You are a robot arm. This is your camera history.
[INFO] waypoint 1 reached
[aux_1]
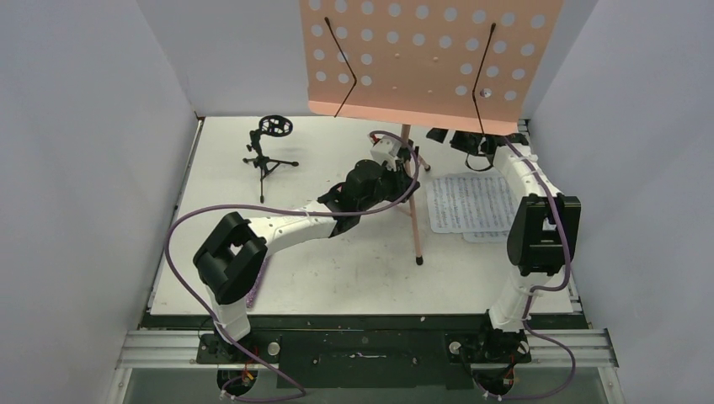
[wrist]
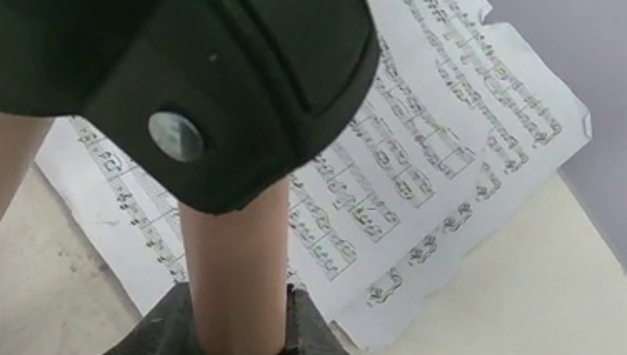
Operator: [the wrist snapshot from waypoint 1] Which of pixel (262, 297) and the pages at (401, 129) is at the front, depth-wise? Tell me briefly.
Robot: The closer one is pixel (262, 297).
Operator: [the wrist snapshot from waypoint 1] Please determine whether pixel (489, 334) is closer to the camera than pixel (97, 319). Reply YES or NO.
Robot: NO
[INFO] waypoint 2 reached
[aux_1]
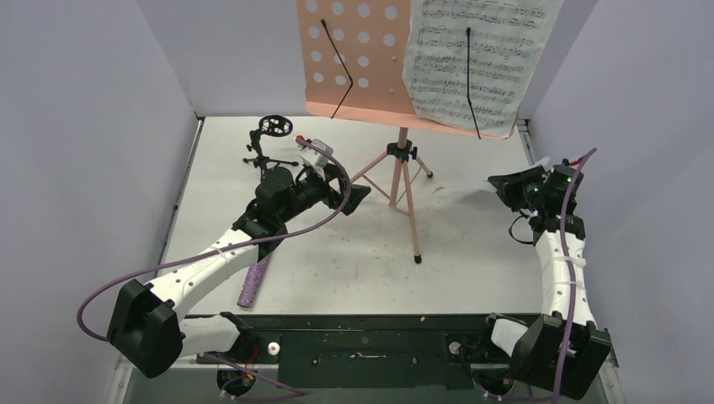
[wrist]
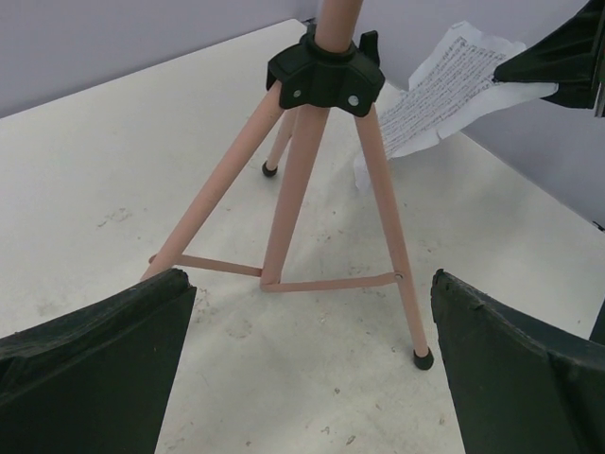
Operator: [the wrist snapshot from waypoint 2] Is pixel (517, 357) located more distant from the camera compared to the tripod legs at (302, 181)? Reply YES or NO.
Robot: NO
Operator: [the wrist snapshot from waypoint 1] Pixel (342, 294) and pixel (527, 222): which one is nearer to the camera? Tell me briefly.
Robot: Pixel (342, 294).
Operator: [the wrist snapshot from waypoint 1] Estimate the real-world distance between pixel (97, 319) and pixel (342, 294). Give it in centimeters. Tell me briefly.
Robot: ~13.6 cm
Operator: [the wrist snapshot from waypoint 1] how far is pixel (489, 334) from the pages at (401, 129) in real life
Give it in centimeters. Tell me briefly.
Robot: I'd say 14.2 cm.
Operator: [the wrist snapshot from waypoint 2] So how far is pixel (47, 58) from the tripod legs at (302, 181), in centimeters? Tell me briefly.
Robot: Just about 41.9 cm.
